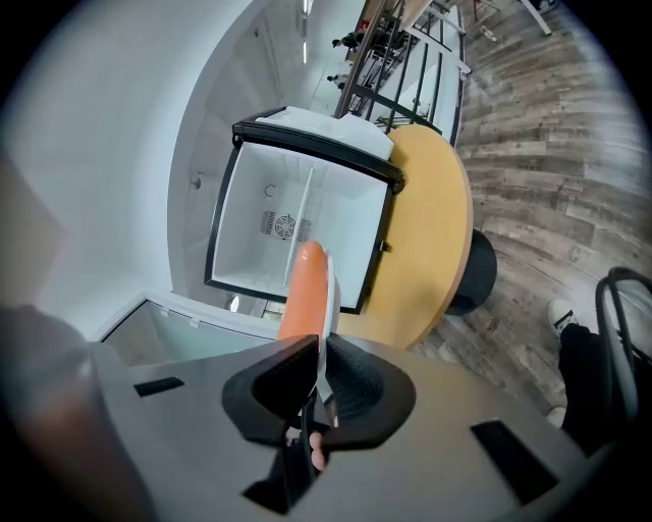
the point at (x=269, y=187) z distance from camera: 21.1 in
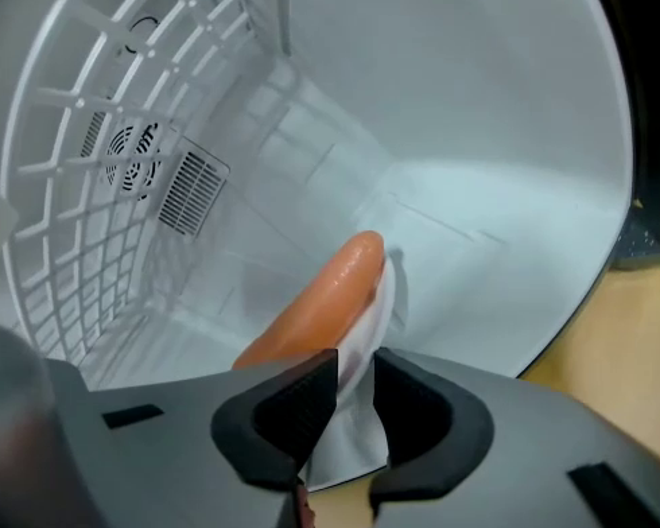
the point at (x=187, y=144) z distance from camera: 6.7 in
